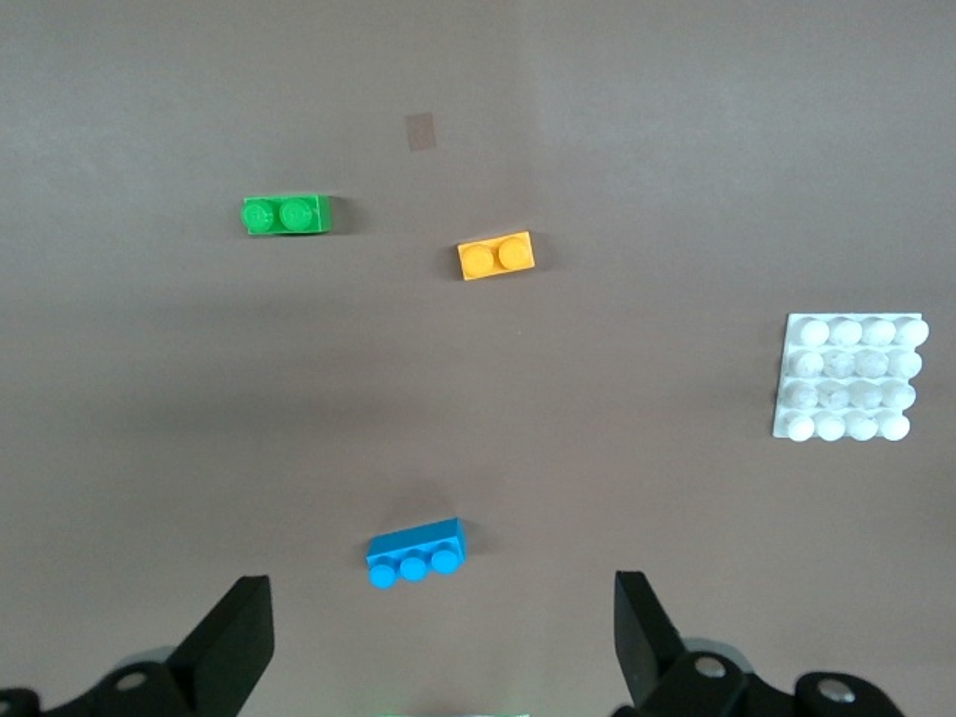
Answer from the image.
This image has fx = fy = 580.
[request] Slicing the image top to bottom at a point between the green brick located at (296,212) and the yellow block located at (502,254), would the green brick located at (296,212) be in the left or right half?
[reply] left
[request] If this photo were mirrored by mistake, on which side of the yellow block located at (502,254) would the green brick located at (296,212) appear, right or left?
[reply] right
